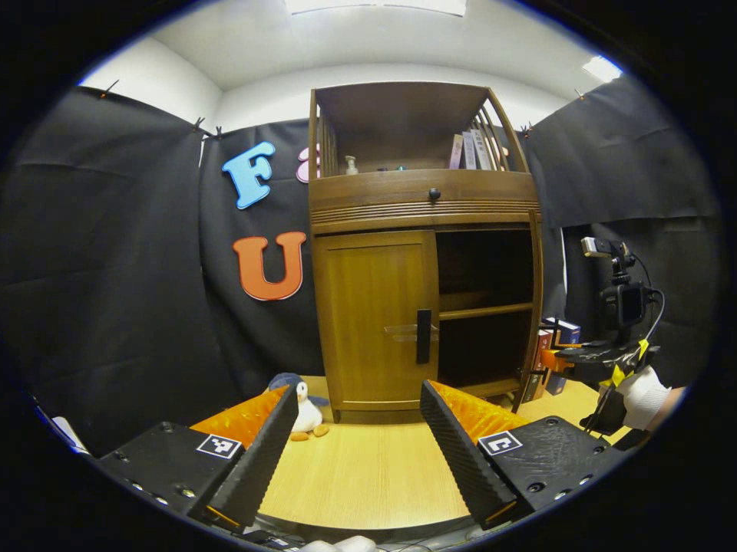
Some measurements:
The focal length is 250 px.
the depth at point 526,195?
49.2 cm
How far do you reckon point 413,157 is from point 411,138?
10.2 cm
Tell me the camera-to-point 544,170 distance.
87.5 cm
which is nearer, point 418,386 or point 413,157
Point 418,386
